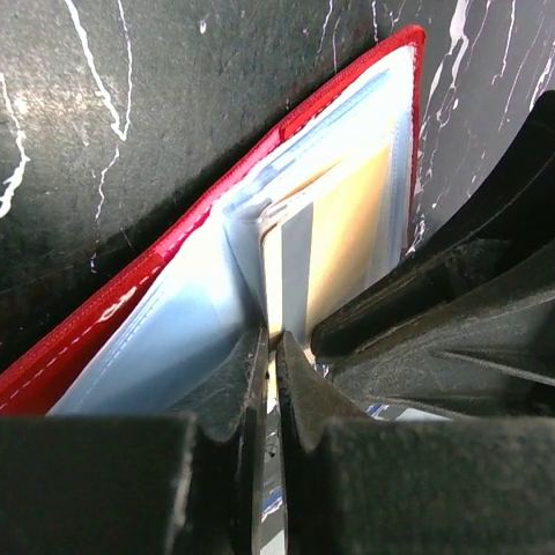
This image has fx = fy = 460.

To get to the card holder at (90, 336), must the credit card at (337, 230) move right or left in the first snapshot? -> Left.
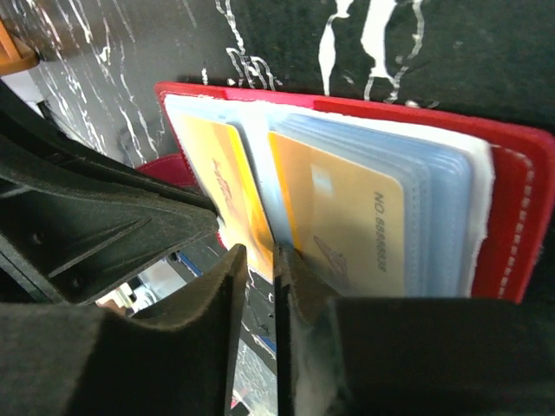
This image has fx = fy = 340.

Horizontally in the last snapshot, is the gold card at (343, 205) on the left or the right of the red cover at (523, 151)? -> Left.
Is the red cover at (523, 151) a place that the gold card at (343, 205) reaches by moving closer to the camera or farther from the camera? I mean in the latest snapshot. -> Closer.
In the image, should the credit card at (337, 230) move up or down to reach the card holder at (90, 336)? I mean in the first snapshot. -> Down.
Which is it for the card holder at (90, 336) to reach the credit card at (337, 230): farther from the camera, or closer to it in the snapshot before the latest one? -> Farther.
